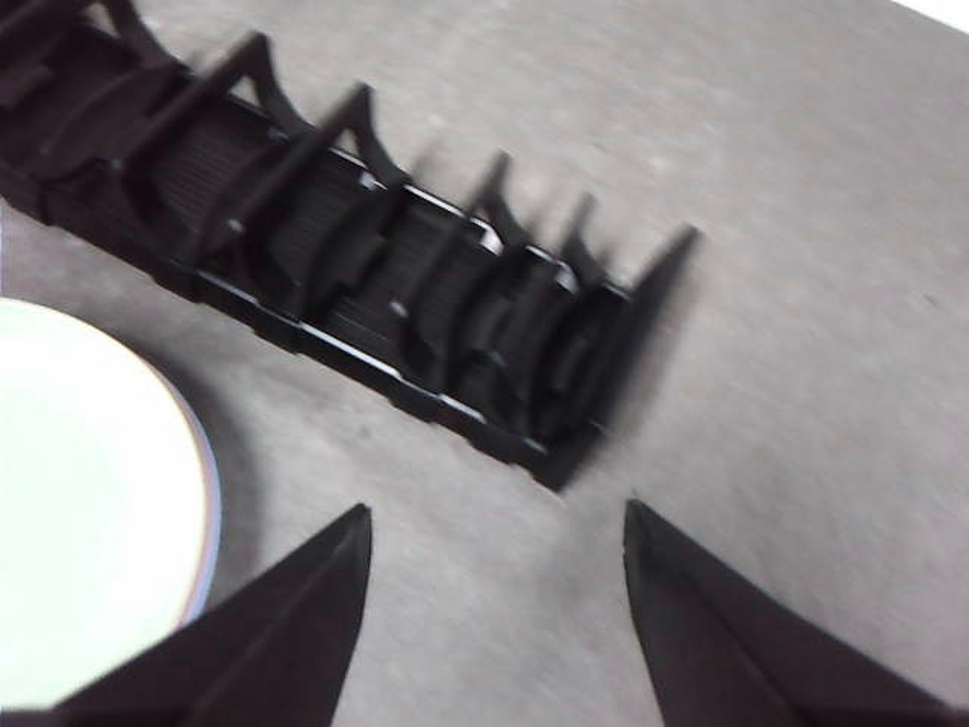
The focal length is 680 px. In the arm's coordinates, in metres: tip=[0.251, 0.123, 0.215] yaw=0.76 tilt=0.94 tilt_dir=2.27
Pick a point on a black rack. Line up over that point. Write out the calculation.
Black rack: pixel (492, 336)
Spot straight below the gripper: (452, 682)
Error right in the image ≈ 0.012 m
Error up in the image ≈ 0.157 m
Image right, in the arm's axes = (cos(yaw), sin(yaw)) = (cos(0.76), sin(0.76)) = (0.725, 0.689)
Image up, in the arm's axes = (-sin(yaw), cos(yaw)) = (-0.689, 0.725)
Move = error right × image right + error up × image up = 0.012 × (0.725, 0.689) + 0.157 × (-0.689, 0.725) = (-0.099, 0.122) m
Target = tip + move = (0.251, 0.123) + (-0.099, 0.122) = (0.152, 0.245) m
Distance to move = √((-0.099)² + 0.122²) = 0.157 m
Lined up to begin with (within 0.02 m)? 0.157 ≥ 0.02, so no
